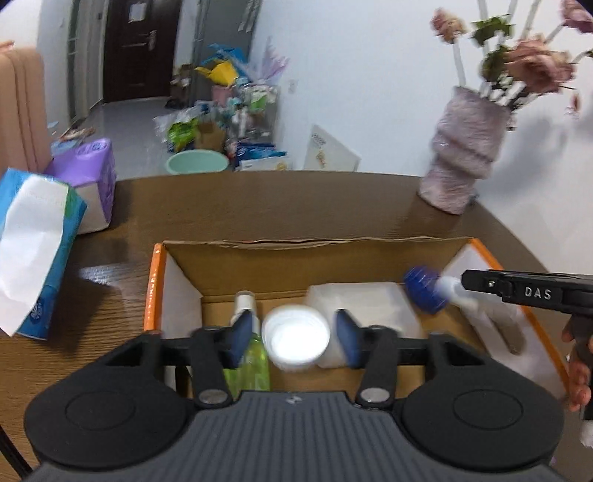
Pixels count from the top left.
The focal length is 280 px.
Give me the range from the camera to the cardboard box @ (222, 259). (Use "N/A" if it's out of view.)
About 20.4 cm.
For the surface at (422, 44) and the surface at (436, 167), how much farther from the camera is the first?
About 19.2 cm.
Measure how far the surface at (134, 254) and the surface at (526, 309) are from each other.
About 41.2 cm.
